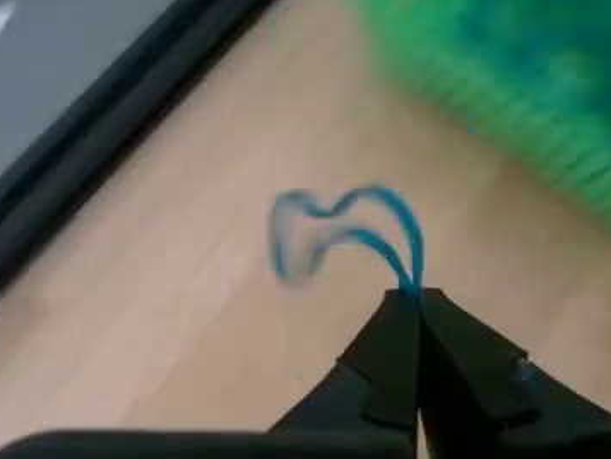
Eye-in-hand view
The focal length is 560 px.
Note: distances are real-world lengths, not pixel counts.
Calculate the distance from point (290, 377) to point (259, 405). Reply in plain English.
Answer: The real-world distance between point (290, 377) and point (259, 405) is approximately 1.4 cm.
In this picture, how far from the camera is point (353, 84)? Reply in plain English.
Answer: Point (353, 84) is at a depth of 21.6 cm.
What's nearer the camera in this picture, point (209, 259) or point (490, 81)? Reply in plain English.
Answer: From the camera's viewpoint, the closer of point (209, 259) and point (490, 81) is point (490, 81).
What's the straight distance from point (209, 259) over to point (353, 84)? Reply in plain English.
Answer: The vector from point (209, 259) to point (353, 84) has a length of 8.6 cm.
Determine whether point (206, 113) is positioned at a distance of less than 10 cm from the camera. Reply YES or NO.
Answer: NO
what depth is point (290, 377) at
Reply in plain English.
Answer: In this image, the depth of point (290, 377) is roughly 19.1 cm.
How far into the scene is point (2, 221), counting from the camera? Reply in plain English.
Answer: The depth at point (2, 221) is 19.8 cm.
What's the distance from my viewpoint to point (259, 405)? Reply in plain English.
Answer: Along the camera's viewing axis, point (259, 405) is 19.0 cm out.
